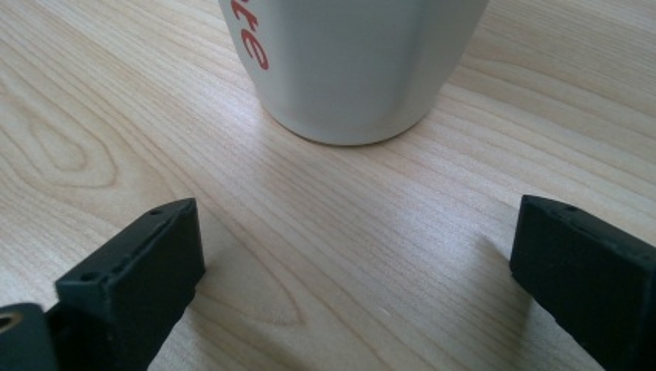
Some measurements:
How much distance separates the camera from the spot at (252, 57)? Give it in centimeters.
Answer: 9 cm
How much distance separates the camera from the spot at (76, 308)? Give it in centimeters.
Answer: 5 cm
How much distance separates the camera from the spot at (508, 127)? Give it in centimeters.
Answer: 12 cm
How much distance separates the camera from the spot at (588, 280)? Give it in centimeters.
Answer: 6 cm
How much distance separates the camera from the spot at (618, 64)? Give it in centimeters.
Answer: 14 cm
How much distance separates the camera from the spot at (395, 133)? Give it in centimeters.
Answer: 11 cm
Straight-line distance, the spot at (508, 127) to the spot at (395, 133)? Give it in centimeters.
Answer: 4 cm
Let me know the depth of the spot at (545, 212). Give it in centimeters.
Answer: 7 cm
